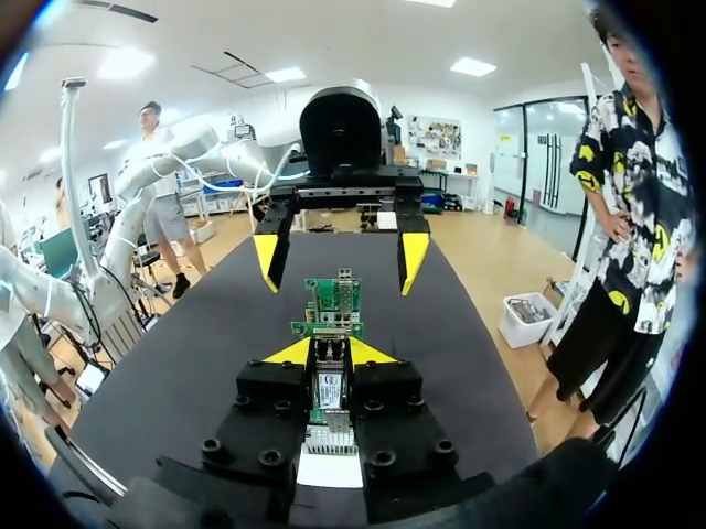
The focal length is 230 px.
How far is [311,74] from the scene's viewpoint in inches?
126.34

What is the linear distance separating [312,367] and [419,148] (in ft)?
14.188

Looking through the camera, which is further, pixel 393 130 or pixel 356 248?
pixel 393 130

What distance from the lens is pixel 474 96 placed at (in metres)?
3.058

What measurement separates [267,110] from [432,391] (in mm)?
4703

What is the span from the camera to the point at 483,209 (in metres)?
3.770

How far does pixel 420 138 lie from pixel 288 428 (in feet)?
14.404

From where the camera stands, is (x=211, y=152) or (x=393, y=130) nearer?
(x=211, y=152)

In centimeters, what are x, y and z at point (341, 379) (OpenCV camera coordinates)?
(0.1, 6.1, 10.5)

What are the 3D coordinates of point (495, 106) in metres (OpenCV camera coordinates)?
(3.060, -2.975, 3.056)

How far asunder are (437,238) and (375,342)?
8.497 ft

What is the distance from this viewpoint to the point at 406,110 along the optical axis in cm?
339.5

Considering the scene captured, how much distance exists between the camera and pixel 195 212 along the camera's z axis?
387.4cm

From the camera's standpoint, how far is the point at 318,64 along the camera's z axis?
9.890 ft

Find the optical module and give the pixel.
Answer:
(329,390)

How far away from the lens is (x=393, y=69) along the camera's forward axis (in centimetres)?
304.0

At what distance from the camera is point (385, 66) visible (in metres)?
3.015

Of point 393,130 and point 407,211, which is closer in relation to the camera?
point 407,211
